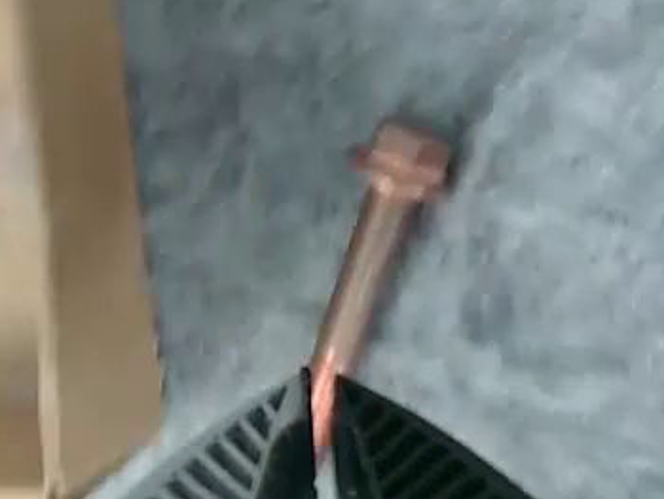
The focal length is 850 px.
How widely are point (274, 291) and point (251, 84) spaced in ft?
0.124

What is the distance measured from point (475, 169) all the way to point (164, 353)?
2.81 inches

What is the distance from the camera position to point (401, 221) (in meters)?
0.151

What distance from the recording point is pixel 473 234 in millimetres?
151

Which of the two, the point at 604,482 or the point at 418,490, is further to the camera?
the point at 604,482

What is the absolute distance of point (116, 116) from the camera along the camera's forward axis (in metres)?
0.159

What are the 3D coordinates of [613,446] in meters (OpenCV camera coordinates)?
(0.052, 0.036, 0.152)

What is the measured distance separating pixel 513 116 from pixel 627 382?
52 mm

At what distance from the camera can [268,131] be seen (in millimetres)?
157

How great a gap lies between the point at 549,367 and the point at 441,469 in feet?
0.179

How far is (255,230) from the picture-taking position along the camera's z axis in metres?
0.161

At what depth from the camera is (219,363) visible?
0.168m

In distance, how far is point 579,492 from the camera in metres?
0.155

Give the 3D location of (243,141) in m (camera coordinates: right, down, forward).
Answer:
(-0.016, -0.020, 0.158)

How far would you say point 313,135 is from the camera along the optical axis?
155 mm

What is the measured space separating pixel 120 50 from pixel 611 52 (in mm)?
86

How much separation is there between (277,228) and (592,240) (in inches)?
2.25

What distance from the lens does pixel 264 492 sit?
104mm

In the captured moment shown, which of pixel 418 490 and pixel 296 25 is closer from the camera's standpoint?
pixel 418 490

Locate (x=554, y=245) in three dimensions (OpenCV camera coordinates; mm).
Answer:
(39, -1, 148)

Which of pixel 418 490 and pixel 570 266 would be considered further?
pixel 570 266
